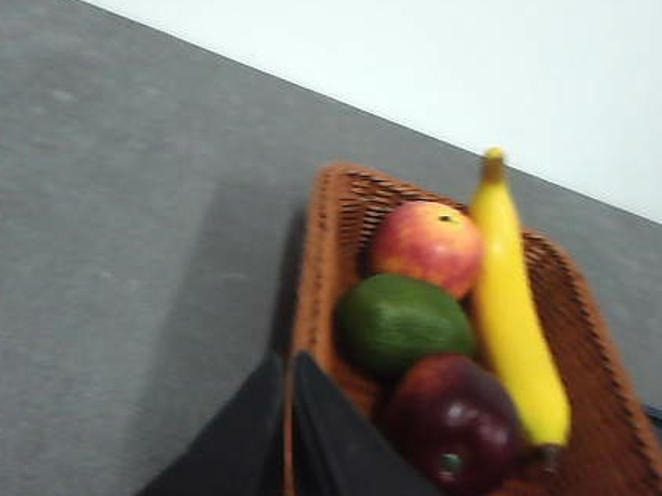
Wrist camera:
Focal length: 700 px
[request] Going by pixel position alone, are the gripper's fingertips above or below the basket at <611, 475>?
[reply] above
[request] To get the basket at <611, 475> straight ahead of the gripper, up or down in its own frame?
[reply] down
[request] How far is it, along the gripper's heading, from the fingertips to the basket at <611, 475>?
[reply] 7.2in
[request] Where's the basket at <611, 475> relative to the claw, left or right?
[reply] right
